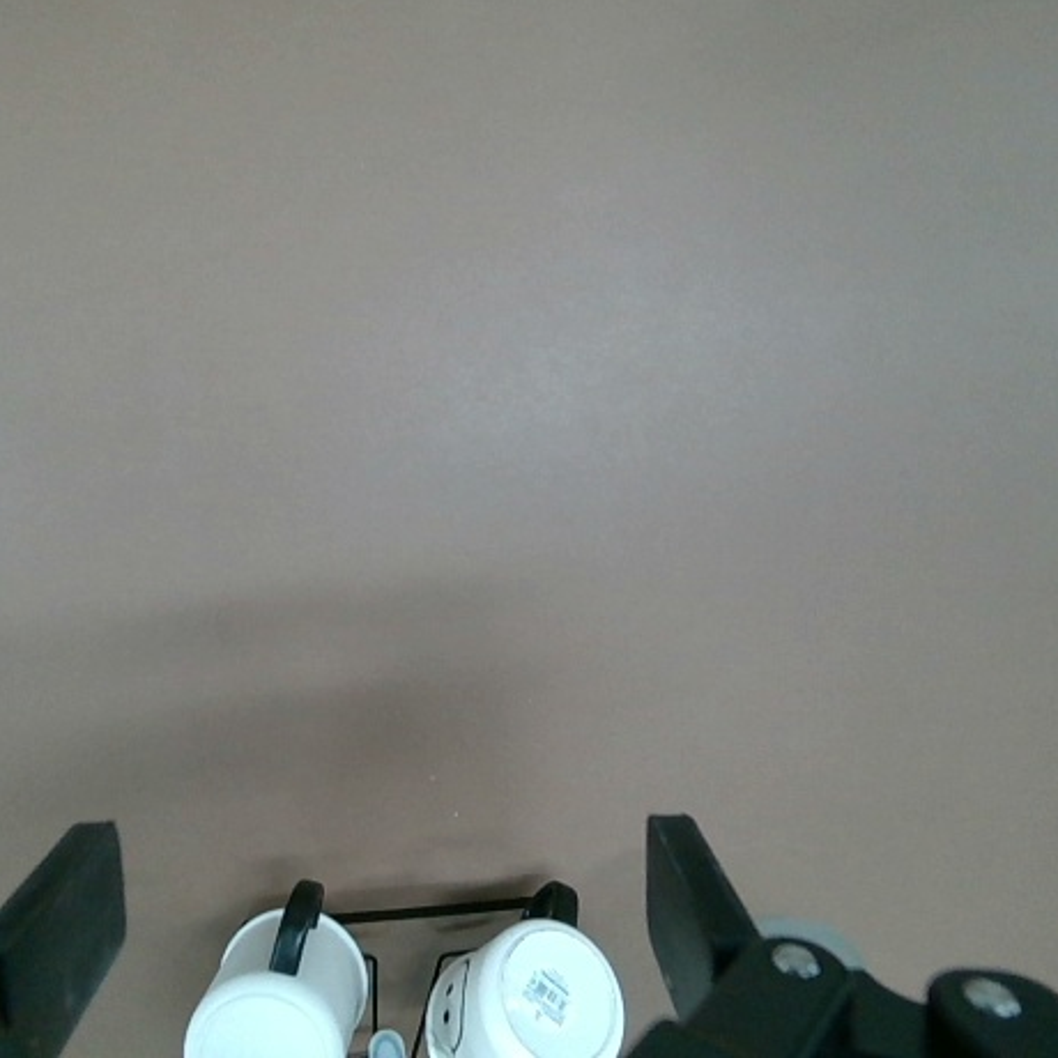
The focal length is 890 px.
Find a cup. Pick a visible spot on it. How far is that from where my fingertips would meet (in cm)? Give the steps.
Where the fingertips would meet: at (386, 833), depth: about 16.4 cm
Cup: at (288, 990), depth: about 48.6 cm
Forward = object depth - fingertip depth = 48.6 - 16.4 = 32.2 cm
Right of the fingertips: about -7.5 cm
Down from the fingertips: about 20.4 cm
Total distance = sqrt(forward^2 + right^2 + down^2) = sqrt(32.2^2 + (-7.5)^2 + 20.4^2) = 38.8 cm
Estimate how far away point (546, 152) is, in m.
0.589
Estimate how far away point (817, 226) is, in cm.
58.8
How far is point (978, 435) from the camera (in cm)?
59.5
